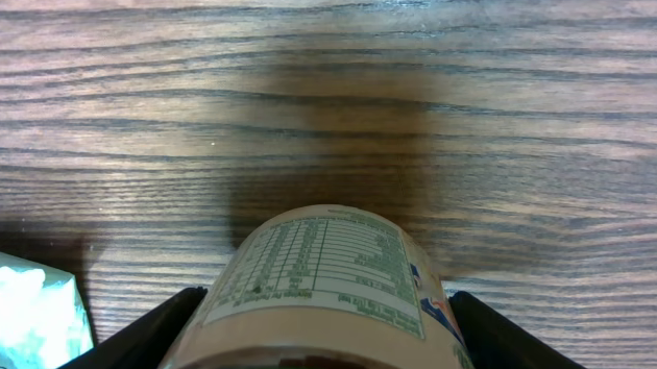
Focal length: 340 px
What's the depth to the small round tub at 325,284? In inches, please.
2.8 inches
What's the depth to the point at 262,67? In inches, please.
3.6 inches
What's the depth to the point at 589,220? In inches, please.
3.8 inches
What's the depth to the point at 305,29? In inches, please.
3.5 inches
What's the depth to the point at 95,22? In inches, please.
3.7 inches
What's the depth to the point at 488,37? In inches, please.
3.3 inches
